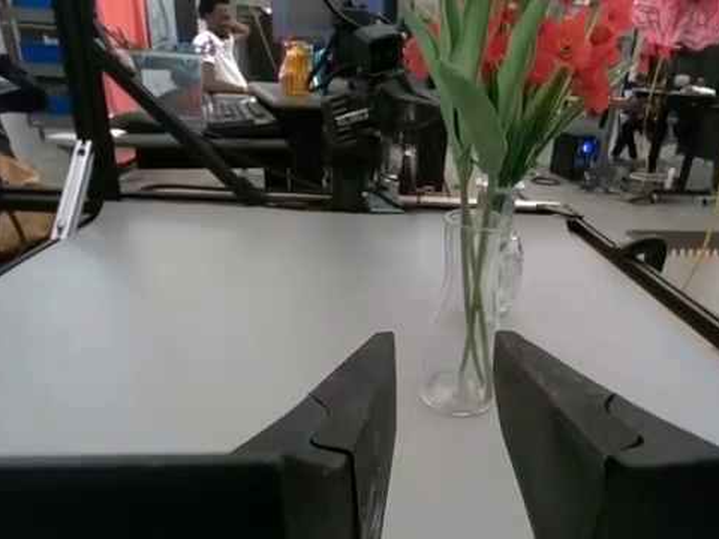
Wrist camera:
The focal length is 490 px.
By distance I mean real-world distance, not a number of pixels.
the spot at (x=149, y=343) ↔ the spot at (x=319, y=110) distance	28.6 in.
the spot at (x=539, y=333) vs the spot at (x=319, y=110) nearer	The spot at (x=539, y=333).
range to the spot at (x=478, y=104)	9.5 in.
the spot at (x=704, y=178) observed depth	185.2 in.
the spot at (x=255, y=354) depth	16.5 in.
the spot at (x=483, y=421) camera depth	13.7 in.
